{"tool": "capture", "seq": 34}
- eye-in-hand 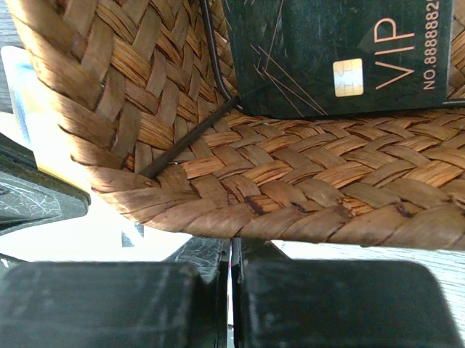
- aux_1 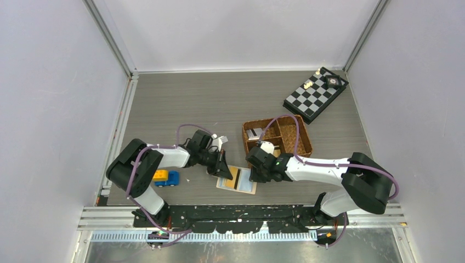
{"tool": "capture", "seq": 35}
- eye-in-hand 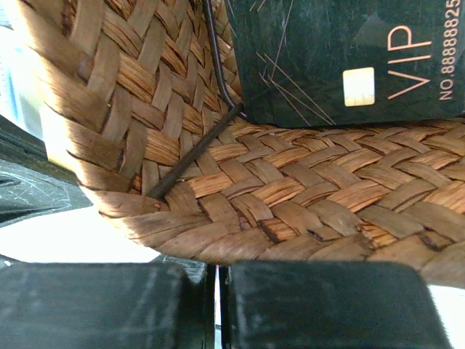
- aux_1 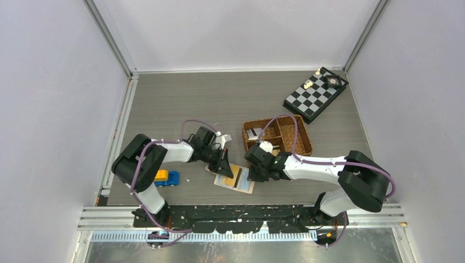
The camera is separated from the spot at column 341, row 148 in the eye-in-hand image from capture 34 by 3.2 inches.
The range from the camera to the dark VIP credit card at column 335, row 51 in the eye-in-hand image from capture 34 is 3.7 inches.
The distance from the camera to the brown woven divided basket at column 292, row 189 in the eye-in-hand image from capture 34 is 2.6 inches.
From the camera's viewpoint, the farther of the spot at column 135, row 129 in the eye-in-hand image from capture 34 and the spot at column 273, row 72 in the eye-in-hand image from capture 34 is the spot at column 273, row 72 in the eye-in-hand image from capture 34.
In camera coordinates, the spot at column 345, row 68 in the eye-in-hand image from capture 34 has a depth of 3.8 inches.
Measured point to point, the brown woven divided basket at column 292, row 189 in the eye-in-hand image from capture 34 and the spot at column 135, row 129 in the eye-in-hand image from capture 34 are 1.6 inches apart.
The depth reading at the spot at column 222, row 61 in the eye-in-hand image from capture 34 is 4.8 inches.
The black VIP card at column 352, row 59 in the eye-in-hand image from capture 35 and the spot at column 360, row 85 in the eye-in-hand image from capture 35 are 0.3 inches apart.
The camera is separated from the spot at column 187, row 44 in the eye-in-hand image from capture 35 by 3.8 inches.
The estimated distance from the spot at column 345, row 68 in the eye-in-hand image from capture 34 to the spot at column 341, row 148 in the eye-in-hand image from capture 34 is 1.2 inches.
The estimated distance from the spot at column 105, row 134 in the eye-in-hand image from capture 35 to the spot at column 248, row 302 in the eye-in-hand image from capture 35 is 1.8 inches.
